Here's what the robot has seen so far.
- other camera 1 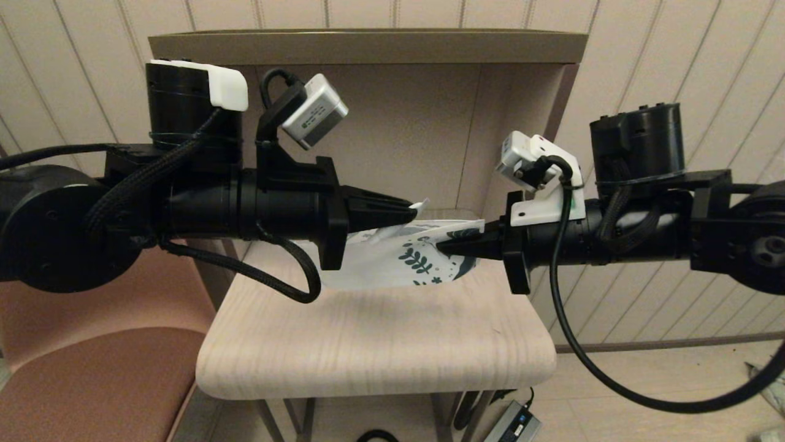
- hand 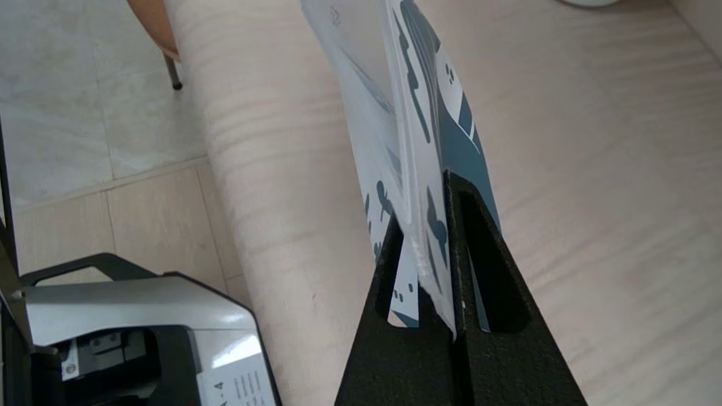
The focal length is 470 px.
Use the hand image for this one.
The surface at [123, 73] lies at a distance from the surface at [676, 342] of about 136.1 cm.
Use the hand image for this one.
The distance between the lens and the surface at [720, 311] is 24.2 cm.
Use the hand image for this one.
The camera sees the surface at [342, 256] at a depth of 25.5 cm.
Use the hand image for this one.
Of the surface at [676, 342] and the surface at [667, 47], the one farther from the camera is the surface at [667, 47].
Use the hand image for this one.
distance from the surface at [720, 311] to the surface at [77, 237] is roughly 116.1 cm
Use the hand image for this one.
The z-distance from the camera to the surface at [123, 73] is 126.8 cm.
